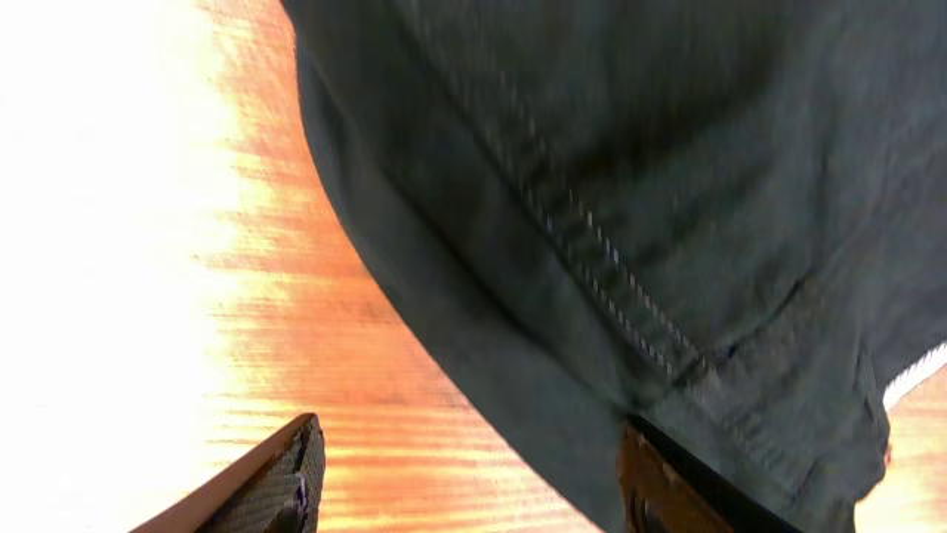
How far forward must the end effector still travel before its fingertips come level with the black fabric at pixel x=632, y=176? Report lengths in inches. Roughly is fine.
2 in.
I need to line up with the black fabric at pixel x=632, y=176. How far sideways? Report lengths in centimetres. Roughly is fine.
Right: 4 cm.
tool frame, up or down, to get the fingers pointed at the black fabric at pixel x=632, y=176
Up.
